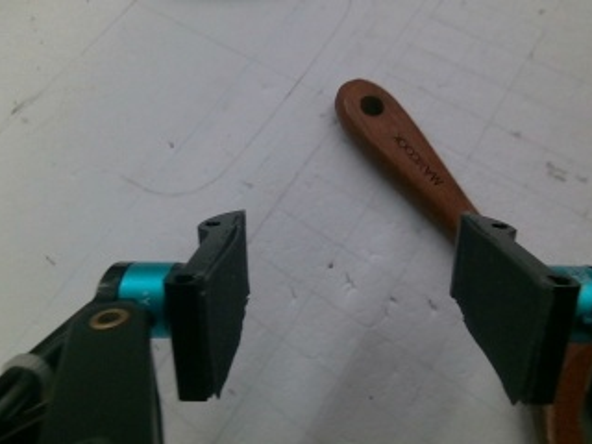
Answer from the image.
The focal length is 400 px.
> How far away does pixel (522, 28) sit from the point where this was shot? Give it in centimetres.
17.6 centimetres
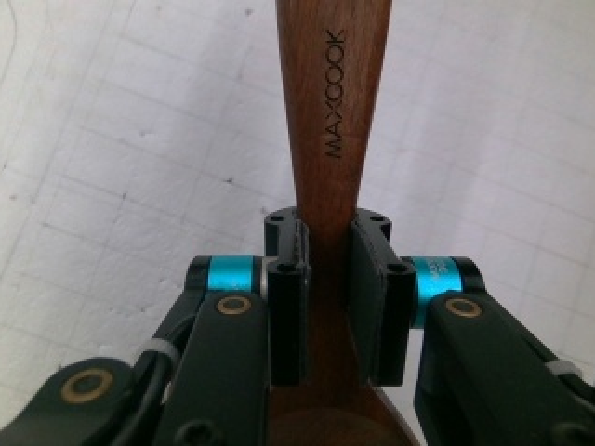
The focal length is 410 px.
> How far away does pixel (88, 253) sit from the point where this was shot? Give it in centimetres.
14.7 centimetres
